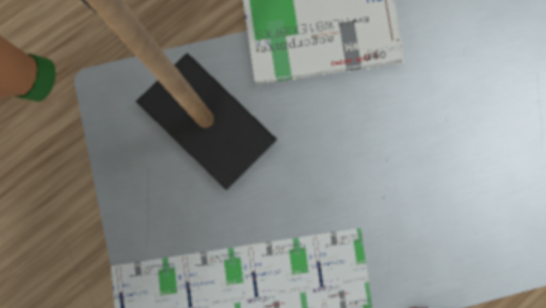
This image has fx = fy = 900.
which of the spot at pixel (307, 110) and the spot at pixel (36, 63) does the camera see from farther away the spot at pixel (307, 110)
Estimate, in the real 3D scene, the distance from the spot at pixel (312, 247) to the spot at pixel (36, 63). 0.283 meters
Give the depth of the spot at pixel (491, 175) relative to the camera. 0.769 meters
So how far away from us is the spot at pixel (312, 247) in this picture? 0.773 meters
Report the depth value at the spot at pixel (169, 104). 0.787 meters
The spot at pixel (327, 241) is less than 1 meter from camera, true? yes
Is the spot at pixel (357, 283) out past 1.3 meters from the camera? no
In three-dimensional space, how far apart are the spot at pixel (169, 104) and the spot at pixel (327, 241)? 0.177 meters
